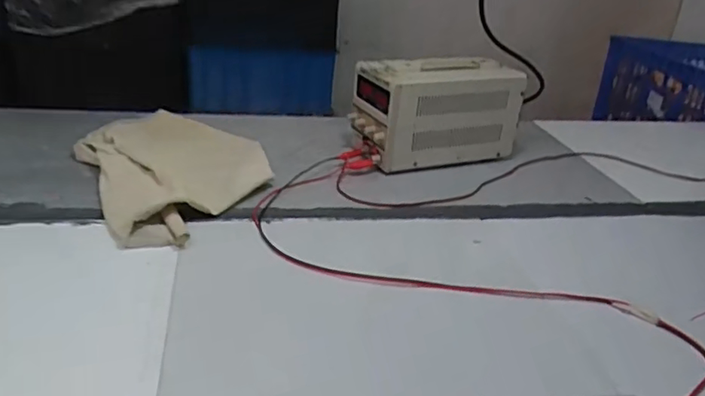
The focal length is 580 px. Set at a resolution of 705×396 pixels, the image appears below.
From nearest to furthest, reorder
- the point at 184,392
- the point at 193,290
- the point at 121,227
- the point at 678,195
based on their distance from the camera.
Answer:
the point at 184,392
the point at 193,290
the point at 121,227
the point at 678,195

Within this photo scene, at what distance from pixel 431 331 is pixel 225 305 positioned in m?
0.20

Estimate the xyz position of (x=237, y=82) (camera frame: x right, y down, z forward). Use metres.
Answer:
(-0.397, -0.400, 2.015)

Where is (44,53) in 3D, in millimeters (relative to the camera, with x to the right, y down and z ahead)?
(-951, -447, 1796)

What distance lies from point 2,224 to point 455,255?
1.773 ft

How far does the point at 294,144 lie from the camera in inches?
41.42

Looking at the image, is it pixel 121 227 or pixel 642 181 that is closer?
pixel 121 227

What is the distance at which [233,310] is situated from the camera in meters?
0.57

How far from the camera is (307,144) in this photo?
1048mm

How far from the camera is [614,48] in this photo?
2.01 metres

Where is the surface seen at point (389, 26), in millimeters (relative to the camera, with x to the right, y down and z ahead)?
(145, -678, 2306)

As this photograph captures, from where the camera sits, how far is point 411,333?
21.00 inches

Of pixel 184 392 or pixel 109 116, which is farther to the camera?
pixel 109 116

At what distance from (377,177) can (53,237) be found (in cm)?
46.9

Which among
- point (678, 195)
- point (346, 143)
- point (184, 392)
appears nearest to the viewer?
point (184, 392)

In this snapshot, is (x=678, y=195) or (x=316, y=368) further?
(x=678, y=195)

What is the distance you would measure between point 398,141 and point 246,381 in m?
0.51

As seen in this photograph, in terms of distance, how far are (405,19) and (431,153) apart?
1.43 m

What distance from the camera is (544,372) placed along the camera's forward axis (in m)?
0.51

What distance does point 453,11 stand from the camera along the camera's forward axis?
208.8 centimetres

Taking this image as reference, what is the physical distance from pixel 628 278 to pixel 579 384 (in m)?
0.34

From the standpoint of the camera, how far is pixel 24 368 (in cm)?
52.8

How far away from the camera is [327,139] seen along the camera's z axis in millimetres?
1066
